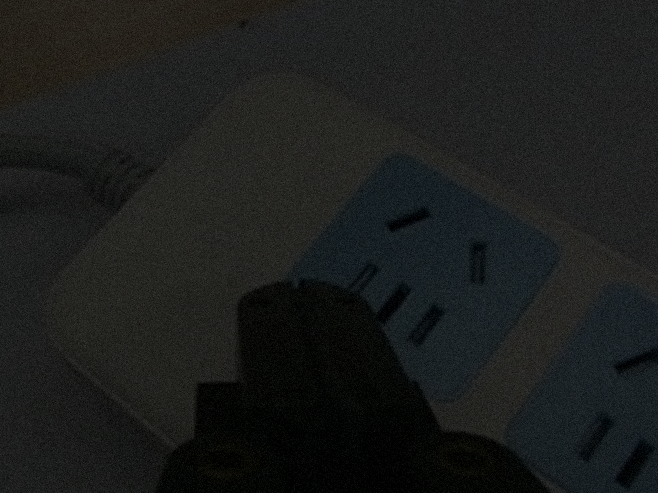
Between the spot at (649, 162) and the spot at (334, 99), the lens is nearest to the spot at (334, 99).
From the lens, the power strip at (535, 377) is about 4.5 inches away.
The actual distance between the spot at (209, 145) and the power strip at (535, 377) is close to 2.7 inches.
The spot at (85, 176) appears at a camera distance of 5.6 inches.
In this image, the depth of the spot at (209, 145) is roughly 5.3 inches.
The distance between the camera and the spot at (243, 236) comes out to 4.9 inches.
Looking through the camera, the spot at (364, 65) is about 7.1 inches away.
